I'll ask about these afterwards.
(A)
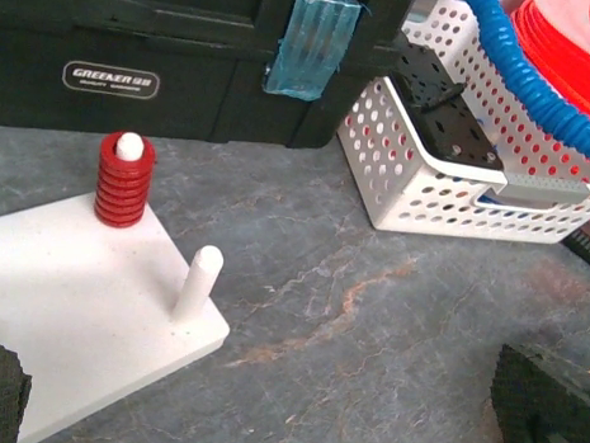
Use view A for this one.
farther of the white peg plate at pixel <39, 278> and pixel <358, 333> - pixel <358, 333>
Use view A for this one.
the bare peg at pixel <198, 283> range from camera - 24.1 cm
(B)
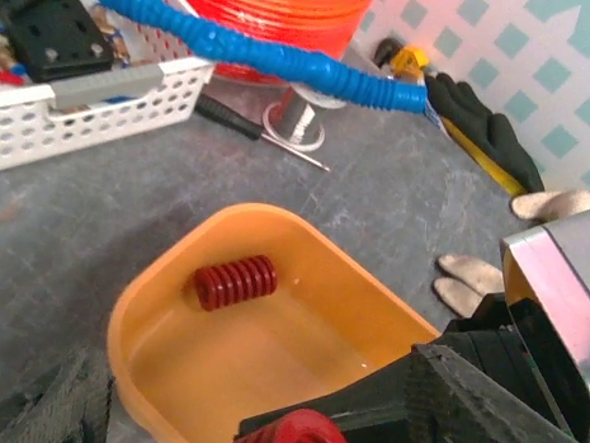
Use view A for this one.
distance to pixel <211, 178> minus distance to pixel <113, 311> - 11.0 cm
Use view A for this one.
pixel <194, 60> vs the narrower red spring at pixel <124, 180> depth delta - 5.2 cm
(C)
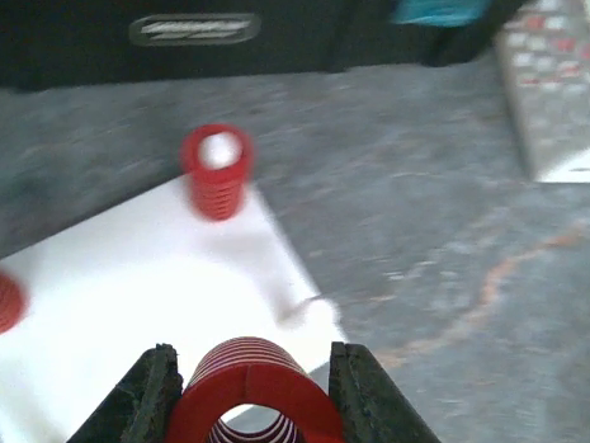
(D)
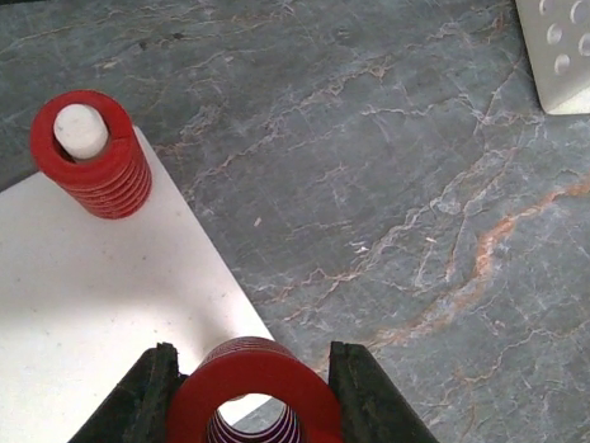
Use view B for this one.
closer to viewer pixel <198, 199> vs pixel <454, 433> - pixel <454, 433>
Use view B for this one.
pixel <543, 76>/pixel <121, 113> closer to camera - pixel <121, 113>
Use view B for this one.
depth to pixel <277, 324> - 36.2 cm
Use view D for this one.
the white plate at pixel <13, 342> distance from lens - 17.1 cm
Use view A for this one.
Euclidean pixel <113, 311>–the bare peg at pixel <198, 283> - 5.3 cm
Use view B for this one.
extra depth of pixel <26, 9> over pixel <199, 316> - 6.6 cm
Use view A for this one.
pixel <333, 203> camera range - 39.5 cm
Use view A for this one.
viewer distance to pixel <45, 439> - 21.8 cm
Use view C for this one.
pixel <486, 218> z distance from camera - 30.1 cm
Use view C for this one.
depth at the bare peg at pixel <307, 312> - 25.1 cm
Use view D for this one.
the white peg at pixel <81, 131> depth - 13.4 cm
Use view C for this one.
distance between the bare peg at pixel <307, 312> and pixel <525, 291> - 13.0 cm
